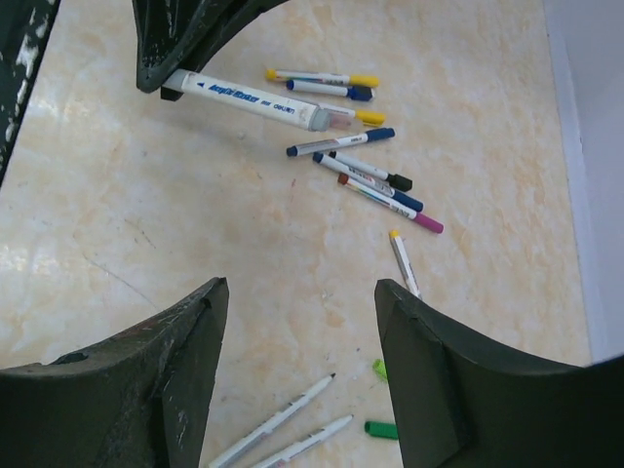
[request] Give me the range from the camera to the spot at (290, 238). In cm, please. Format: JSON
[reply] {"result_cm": 36.2}
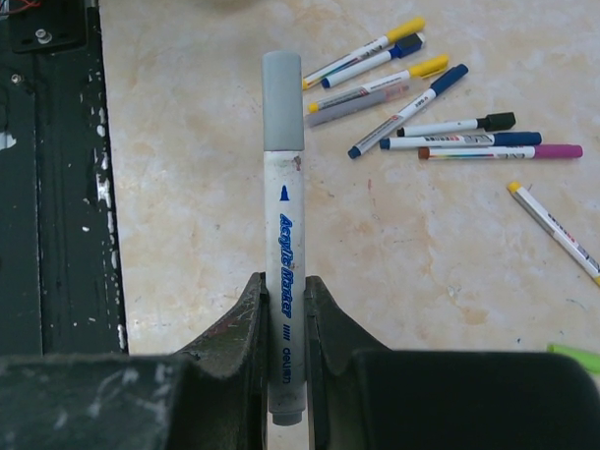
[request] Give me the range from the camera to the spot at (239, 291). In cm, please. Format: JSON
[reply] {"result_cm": 31.6}
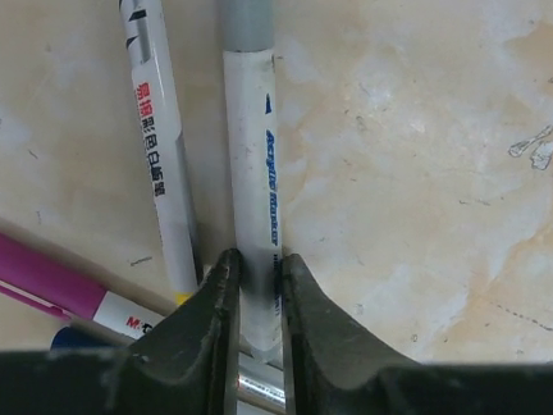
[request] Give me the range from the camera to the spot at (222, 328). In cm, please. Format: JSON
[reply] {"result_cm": 9.1}
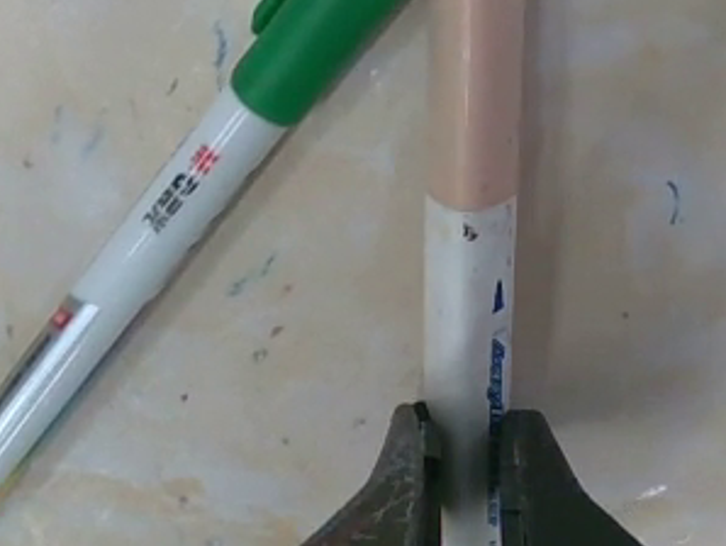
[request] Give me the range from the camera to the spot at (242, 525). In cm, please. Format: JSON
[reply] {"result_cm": 17.1}
